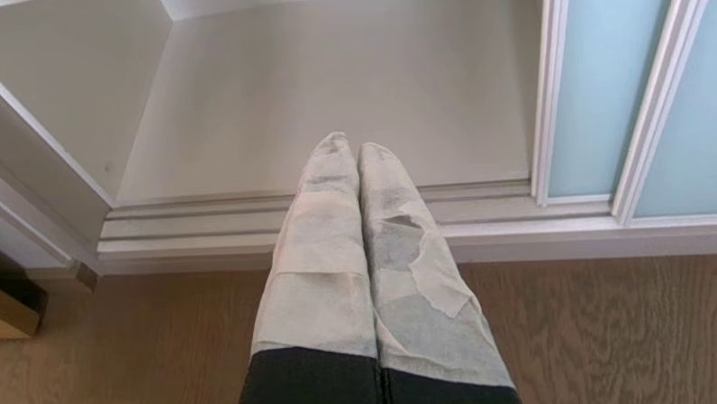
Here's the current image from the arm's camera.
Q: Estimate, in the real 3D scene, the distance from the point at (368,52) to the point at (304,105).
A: Somewhere around 15.9 centimeters.
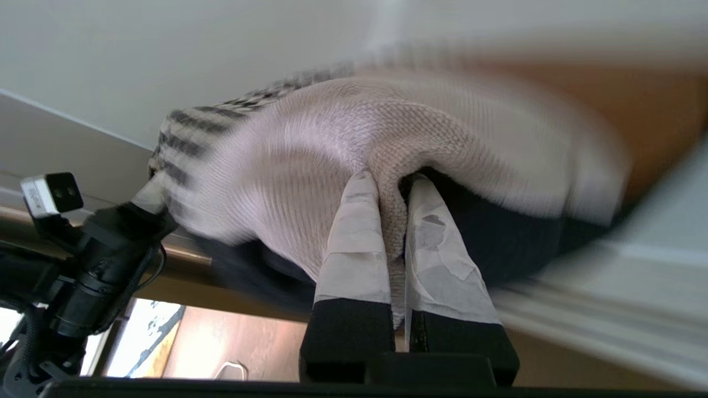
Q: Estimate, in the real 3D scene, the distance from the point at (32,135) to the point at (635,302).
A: Somewhere around 93.8 centimeters.
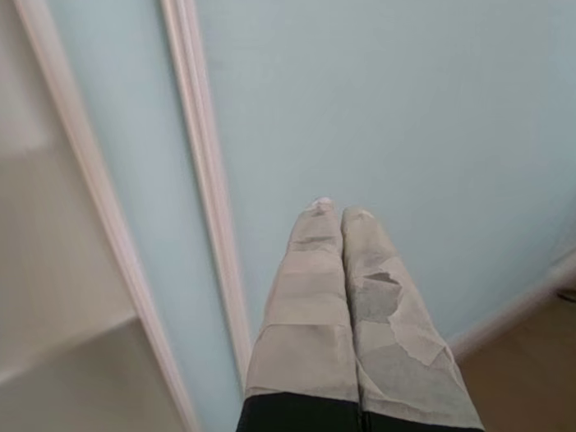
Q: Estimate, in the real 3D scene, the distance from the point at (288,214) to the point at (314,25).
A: Somewhere around 21.9 centimeters.
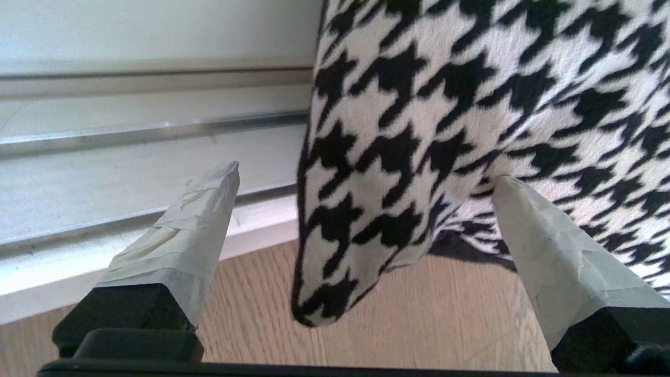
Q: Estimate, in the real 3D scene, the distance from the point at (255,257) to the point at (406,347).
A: Somewhere around 19.6 centimeters.
